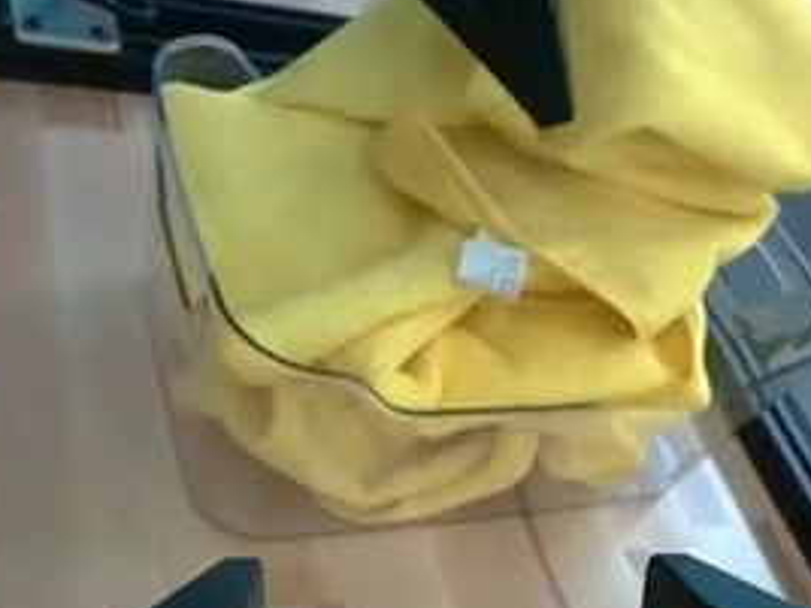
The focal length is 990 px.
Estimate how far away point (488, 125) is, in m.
0.34
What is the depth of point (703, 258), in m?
0.35
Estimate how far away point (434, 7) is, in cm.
27.9
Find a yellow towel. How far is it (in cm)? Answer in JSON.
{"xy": [403, 385], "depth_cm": 31.4}
